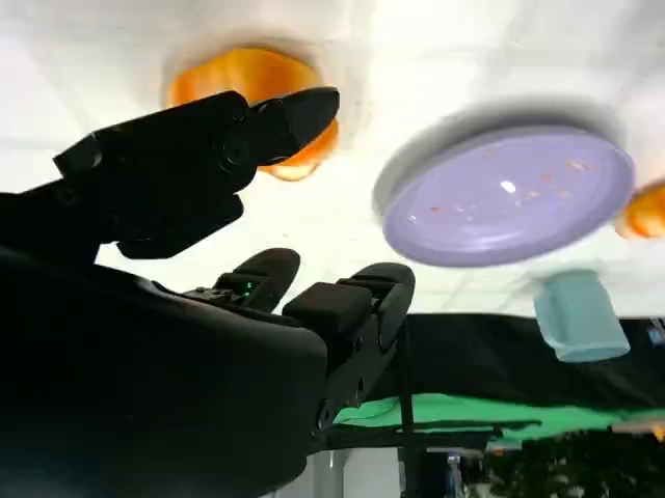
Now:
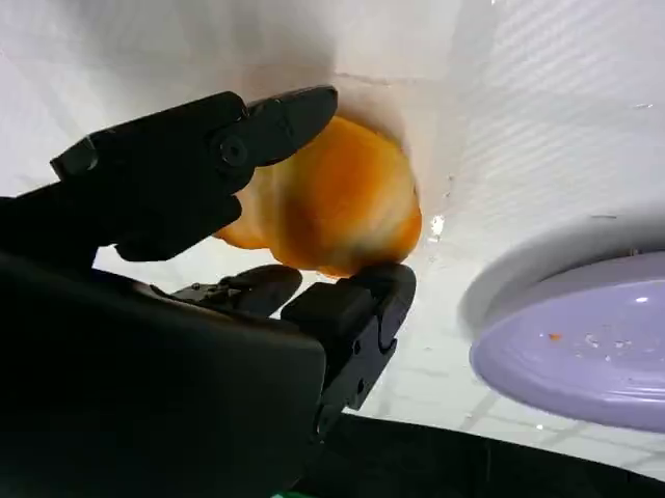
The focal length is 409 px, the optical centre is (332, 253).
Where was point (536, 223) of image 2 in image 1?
[412, 127]
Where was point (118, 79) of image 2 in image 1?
[114, 50]
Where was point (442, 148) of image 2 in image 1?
[350, 83]
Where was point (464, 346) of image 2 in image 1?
[379, 228]
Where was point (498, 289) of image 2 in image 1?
[395, 180]
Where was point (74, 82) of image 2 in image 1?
[72, 54]
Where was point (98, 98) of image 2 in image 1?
[92, 66]
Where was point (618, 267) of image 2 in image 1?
[461, 147]
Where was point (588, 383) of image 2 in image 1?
[460, 240]
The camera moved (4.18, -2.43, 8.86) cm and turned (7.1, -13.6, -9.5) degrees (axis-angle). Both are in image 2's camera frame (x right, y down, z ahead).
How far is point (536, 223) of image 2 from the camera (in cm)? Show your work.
In image 1: (412, 127)
Lens distortion: small
Without the rotation = (412, 127) rotated by (-7.1, 13.6, 9.5) degrees = (533, 196)
Shift in y = 196 - 223 = -27 px
Pixels from centre = 196 - 253 = -57 px
Depth = (focal length * move down - pixels from centre * move ahead) / shift = (409 * (-2.43) - (-57) * 8.86) / (-27) = (-993.87 - (-505.02)) / (-27) = -488.85 / (-27) = 18.1 cm
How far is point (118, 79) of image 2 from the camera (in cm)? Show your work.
In image 1: (114, 50)
Lens distortion: small
Without the rotation = (114, 50) rotated by (-7.1, 13.6, 9.5) degrees = (261, 102)
Shift in x = 261 - 118 = 143 px
Pixels from centre = 261 - 332 = -71 px
Depth = (focal length * move right - pixels from centre * move ahead) / shift = (409 * 4.18 - (-71) * 8.86) / 143 = (1709.62 - (-629.06)) / 143 = 2338.68 / 143 = 16.4 cm
